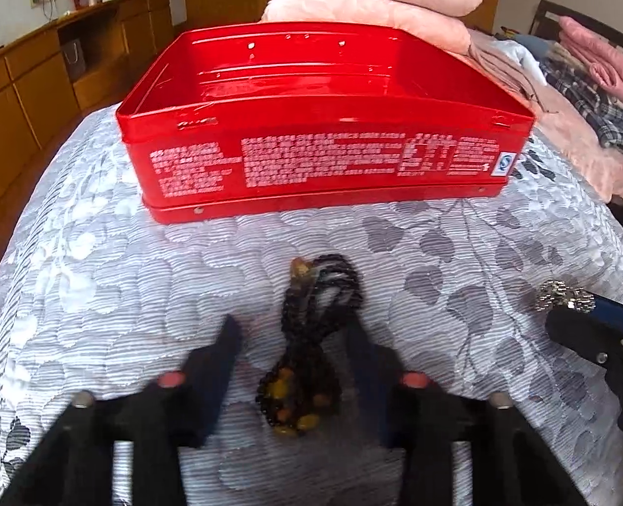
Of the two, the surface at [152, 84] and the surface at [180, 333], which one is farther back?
The surface at [152, 84] is more distant.
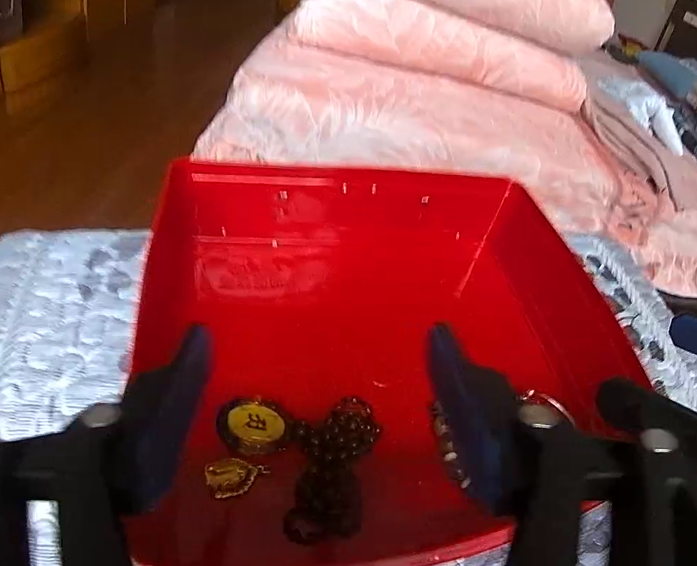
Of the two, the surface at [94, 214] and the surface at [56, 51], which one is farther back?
The surface at [56, 51] is more distant.
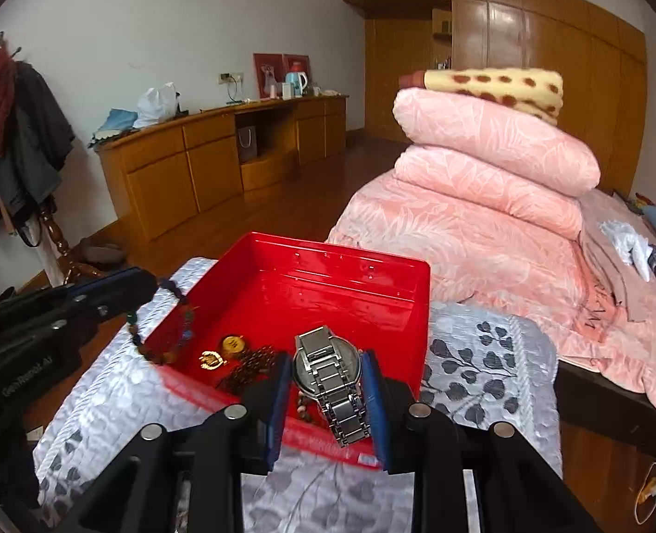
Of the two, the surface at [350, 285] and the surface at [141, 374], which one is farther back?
The surface at [350, 285] is more distant.
